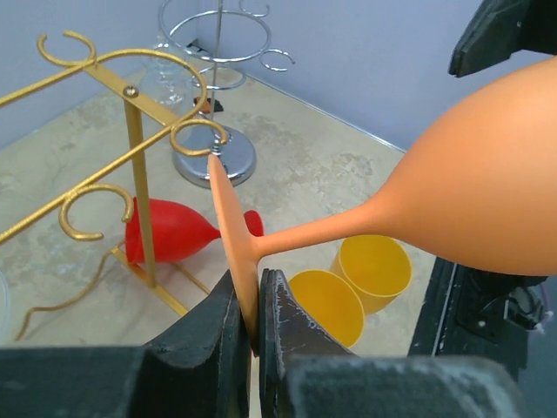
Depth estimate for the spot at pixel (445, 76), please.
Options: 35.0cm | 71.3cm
71.3cm

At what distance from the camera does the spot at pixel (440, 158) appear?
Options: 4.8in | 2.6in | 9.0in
4.8in

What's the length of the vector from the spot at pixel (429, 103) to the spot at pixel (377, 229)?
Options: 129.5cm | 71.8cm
71.8cm

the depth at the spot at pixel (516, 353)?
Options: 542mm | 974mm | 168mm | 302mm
542mm

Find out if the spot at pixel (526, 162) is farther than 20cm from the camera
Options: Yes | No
No

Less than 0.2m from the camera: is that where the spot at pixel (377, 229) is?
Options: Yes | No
Yes

